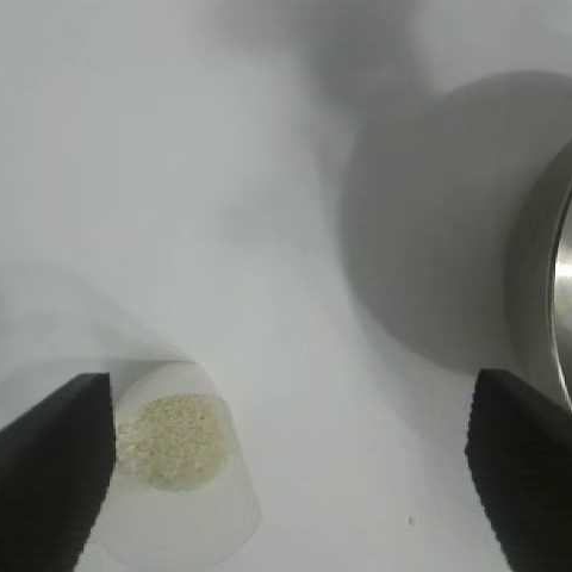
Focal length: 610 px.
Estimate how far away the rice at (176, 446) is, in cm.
30.8
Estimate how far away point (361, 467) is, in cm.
34.2
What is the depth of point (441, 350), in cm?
34.8
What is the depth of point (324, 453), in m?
0.336
